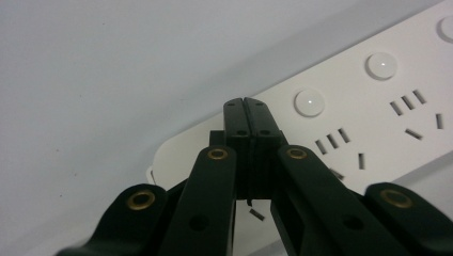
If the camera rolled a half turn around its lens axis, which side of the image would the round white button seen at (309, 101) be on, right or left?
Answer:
left
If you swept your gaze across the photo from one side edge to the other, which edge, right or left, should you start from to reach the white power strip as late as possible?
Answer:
left
